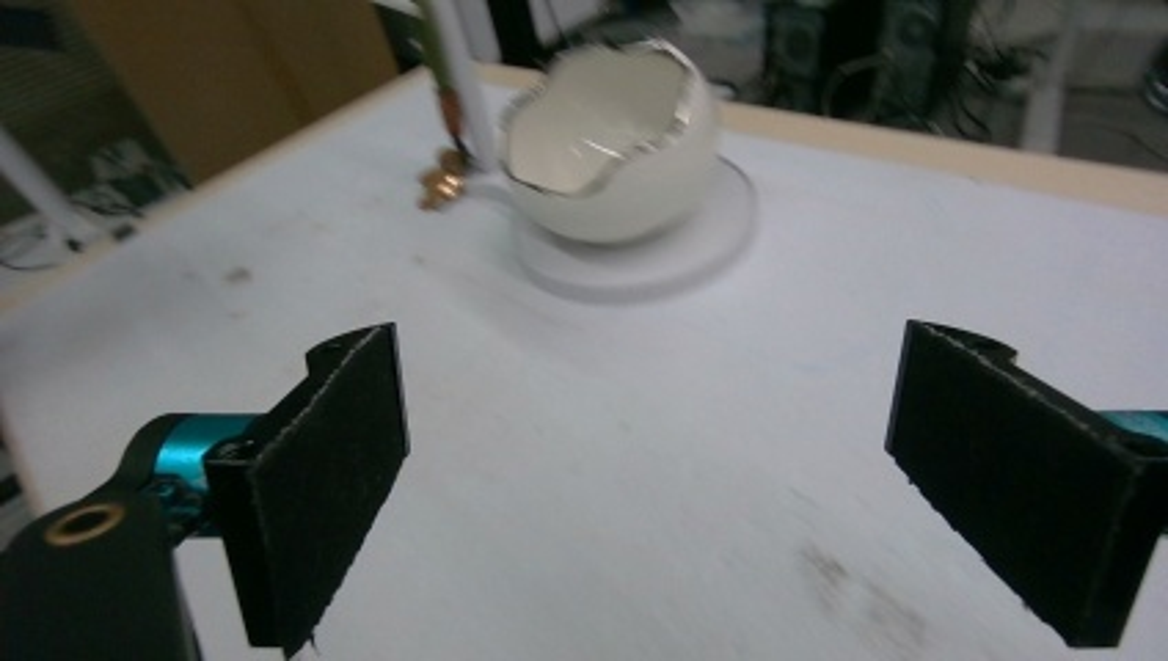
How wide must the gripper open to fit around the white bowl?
Approx. 13.0 cm
